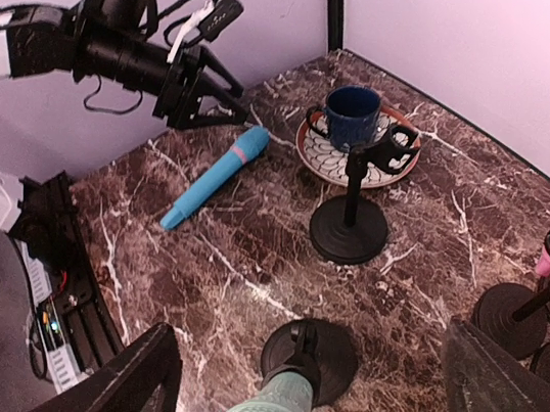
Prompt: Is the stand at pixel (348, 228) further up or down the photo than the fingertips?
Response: up

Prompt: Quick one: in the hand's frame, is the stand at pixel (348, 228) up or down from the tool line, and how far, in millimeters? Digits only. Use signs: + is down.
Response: 195

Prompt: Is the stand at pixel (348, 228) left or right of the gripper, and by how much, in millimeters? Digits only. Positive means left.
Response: -50

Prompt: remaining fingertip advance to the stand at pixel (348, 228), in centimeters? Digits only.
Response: 33.4

